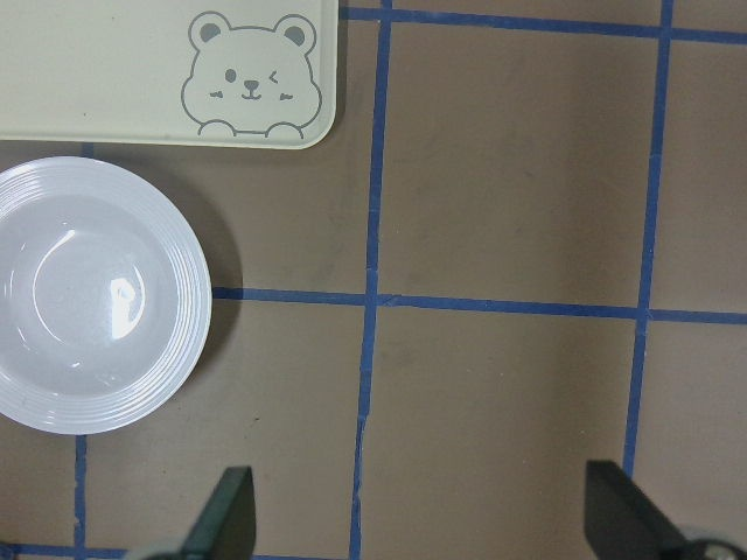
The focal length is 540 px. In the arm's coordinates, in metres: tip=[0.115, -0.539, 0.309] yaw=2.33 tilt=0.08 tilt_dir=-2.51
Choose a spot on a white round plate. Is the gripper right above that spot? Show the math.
White round plate: pixel (105, 279)
Going straight down, the gripper lands at: (388, 342)
Error right in the image: about -0.240 m
Error up in the image: about 0.059 m
Image right, in the arm's axes = (cos(yaw), sin(yaw)) = (cos(2.33), sin(2.33)) = (-0.688, 0.725)
Image up, in the arm's axes = (-sin(yaw), cos(yaw)) = (-0.725, -0.688)
Move = error right * image right + error up * image up = -0.240 * (-0.688, 0.725) + 0.059 * (-0.725, -0.688) = (0.122, -0.215) m
Goal = tip + move = (0.115, -0.539) + (0.122, -0.215) = (0.237, -0.754) m
Distance to move = sqrt(0.122^2 + (-0.215)^2) = 0.247 m
Lined up (within 0.02 m)? 0.247 >= 0.02, so no
